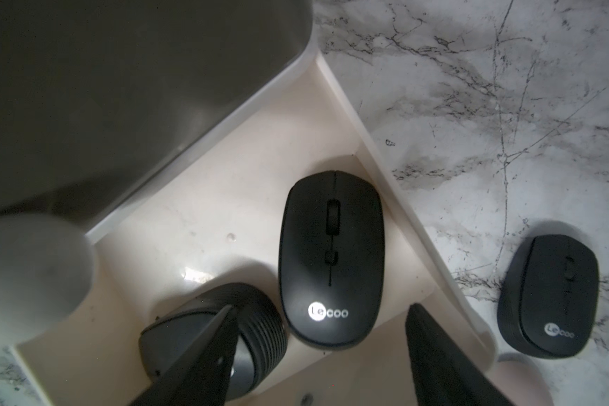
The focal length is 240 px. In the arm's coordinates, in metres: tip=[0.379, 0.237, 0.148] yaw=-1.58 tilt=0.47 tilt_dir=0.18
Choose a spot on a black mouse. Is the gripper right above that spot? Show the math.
Black mouse: at (331, 243)
Going straight down, the gripper lands at: (324, 296)
Offset right in the picture ≈ 0.004 m
Offset up in the picture ≈ 0.025 m
Picture right, in the arm's axes = (cos(yaw), sin(yaw)) = (cos(-1.58), sin(-1.58)) = (-0.009, -1.000)
Picture up, in the arm's axes = (-sin(yaw), cos(yaw)) = (1.000, -0.009)
Move = offset right * picture right + offset up * picture up = 0.004 * (-0.009, -1.000) + 0.025 * (1.000, -0.009) = (0.025, -0.004) m
New position = tip + move = (0.379, 0.237) + (0.025, -0.004) = (0.404, 0.233) m
Length of the move = sqrt(0.025^2 + (-0.004)^2) = 0.025 m
Lined up (within 0.02 m)? 0.025 >= 0.02, so no
